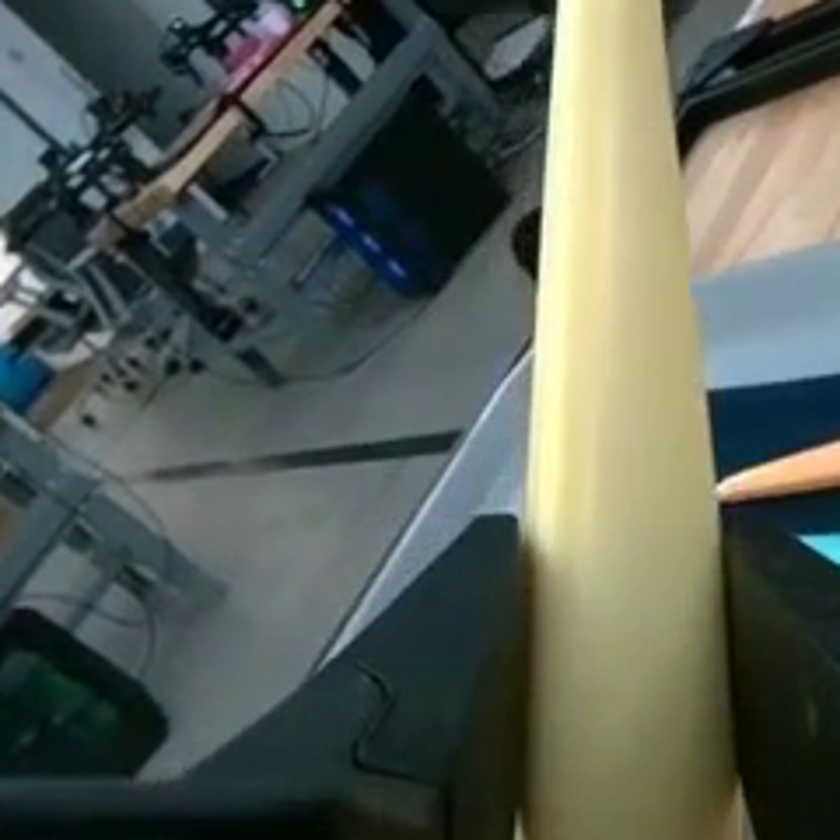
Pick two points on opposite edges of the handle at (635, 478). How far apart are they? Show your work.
True span ≈ 1.6 cm
Edge pixels: (528, 474), (713, 481)
Span in the image = √((713 − 528)² + (481 − 474)²) = 185 px
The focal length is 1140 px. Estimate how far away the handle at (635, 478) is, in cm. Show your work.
Depth = focal length × true span ÷ span in the image = 1140 × 1.6 ÷ 185 = 9.9 cm
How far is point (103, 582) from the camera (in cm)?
359.2
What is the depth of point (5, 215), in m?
4.248
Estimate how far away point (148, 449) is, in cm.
481.3
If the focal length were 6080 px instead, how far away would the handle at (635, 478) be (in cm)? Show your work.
Depth = focal length × true span ÷ span in the image = 6080 × 1.6 ÷ 185 = 52.6 cm
